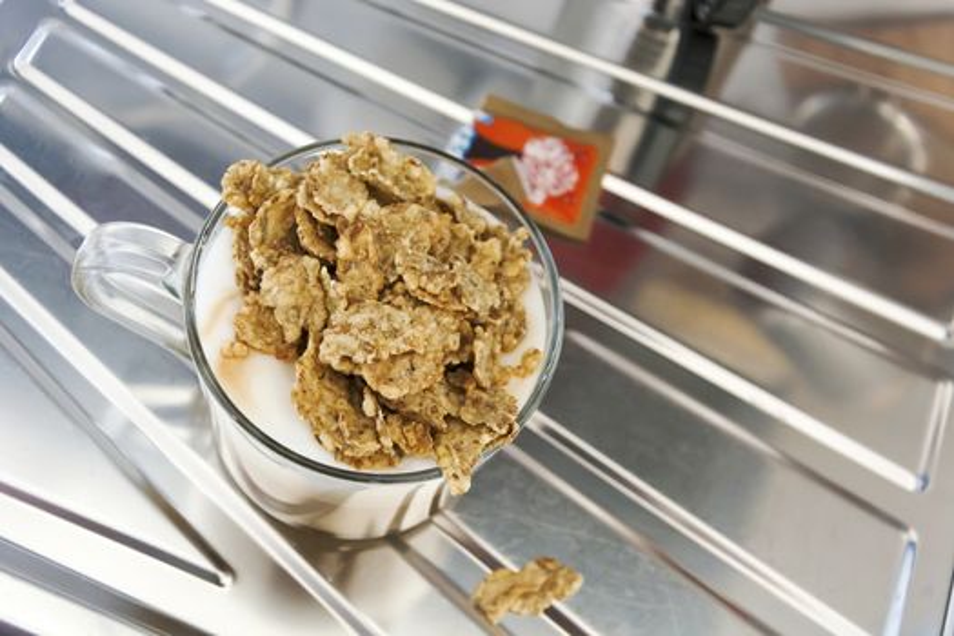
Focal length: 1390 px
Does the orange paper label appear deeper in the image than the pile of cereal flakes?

yep

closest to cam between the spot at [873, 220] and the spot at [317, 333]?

spot at [317, 333]

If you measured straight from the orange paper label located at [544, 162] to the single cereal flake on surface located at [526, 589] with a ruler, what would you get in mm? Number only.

132

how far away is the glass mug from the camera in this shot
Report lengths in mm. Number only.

318

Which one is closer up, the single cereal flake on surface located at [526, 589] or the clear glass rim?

clear glass rim

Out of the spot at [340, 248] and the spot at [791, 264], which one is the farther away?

spot at [791, 264]

